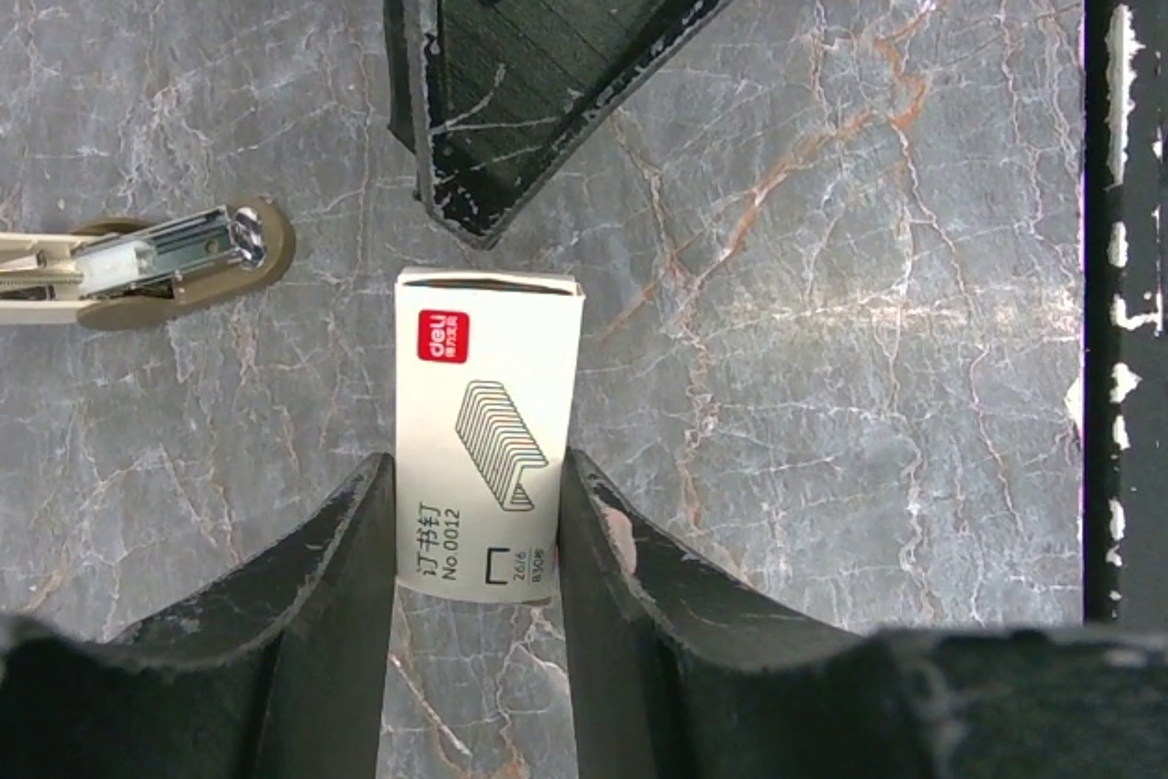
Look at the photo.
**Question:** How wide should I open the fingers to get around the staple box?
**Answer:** 0.028 metres

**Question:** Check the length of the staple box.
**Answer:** 0.056 metres

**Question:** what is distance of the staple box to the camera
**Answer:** 0.130 metres

